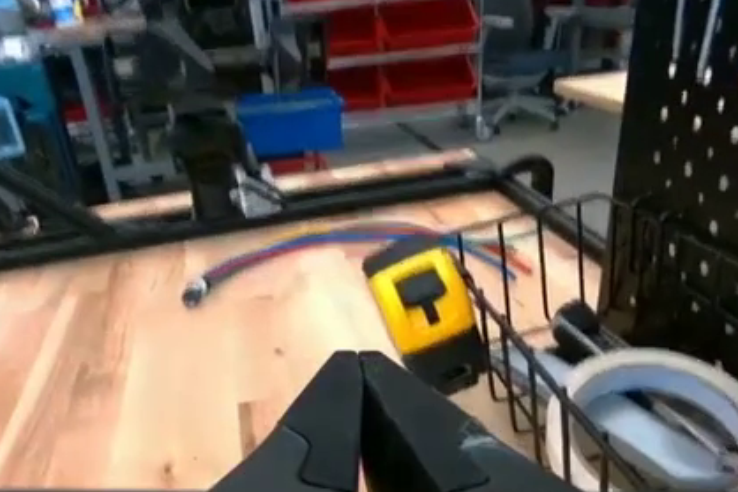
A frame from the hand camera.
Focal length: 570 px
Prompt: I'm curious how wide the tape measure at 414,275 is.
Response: About 1.9 inches, judging by the image.

